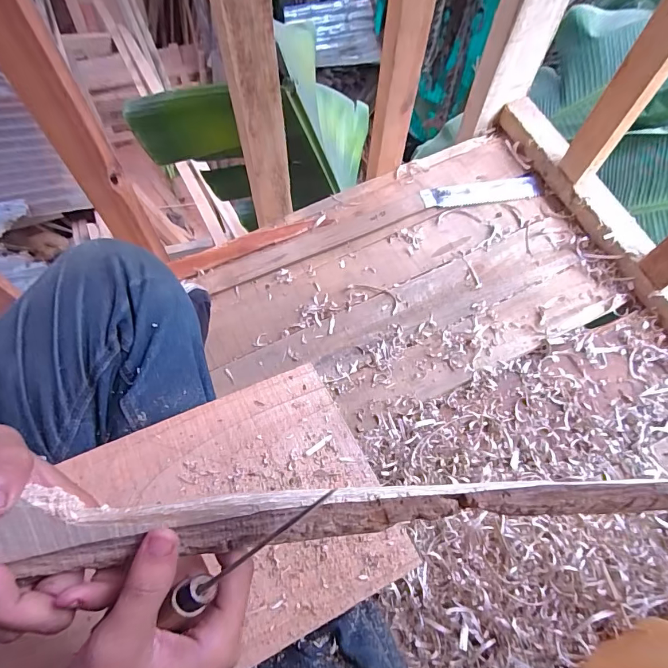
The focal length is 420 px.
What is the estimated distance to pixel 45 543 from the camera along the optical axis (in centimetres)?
18.9

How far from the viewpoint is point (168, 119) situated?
0.823m

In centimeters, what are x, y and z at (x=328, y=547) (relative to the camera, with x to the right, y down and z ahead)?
(-0.5, 16.9, 31.1)

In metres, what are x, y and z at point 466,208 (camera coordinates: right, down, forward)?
(0.211, -0.193, 0.701)

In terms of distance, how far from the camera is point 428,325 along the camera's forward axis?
615mm

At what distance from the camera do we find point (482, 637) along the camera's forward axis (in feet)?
1.365

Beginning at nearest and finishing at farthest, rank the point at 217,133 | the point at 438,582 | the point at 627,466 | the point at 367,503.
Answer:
1. the point at 367,503
2. the point at 438,582
3. the point at 627,466
4. the point at 217,133

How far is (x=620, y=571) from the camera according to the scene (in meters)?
0.444

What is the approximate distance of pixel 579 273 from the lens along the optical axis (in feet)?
2.110

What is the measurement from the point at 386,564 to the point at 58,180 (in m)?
2.142

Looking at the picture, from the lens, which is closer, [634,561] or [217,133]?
[634,561]

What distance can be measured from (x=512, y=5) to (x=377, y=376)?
1.693 ft

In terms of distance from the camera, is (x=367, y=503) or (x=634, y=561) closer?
(x=367, y=503)

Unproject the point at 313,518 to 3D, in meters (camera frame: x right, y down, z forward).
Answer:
(-0.010, 0.095, 0.203)

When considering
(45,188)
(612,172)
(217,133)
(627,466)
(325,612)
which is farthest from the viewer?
(45,188)

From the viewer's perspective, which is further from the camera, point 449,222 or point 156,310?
point 449,222

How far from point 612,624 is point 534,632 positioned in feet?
0.299

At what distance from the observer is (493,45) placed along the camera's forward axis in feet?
2.180

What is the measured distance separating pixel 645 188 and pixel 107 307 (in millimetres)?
1491

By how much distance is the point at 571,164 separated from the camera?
0.659 metres

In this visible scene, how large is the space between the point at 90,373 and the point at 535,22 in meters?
0.719

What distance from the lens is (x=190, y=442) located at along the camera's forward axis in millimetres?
350

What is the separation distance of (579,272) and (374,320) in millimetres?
317
